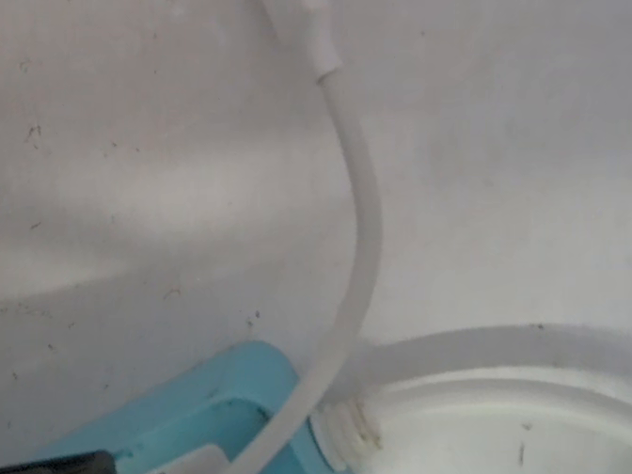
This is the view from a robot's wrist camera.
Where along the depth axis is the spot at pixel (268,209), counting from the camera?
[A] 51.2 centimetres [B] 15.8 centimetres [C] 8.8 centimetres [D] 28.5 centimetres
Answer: B
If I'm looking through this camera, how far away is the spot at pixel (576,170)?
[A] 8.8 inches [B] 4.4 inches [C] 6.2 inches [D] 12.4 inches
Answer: C
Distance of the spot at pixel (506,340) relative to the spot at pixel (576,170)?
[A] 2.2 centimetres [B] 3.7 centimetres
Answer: B
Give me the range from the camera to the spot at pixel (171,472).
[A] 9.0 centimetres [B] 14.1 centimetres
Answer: B
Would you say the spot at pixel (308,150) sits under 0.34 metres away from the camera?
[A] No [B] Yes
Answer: B
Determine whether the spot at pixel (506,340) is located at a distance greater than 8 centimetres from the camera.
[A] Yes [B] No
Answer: A
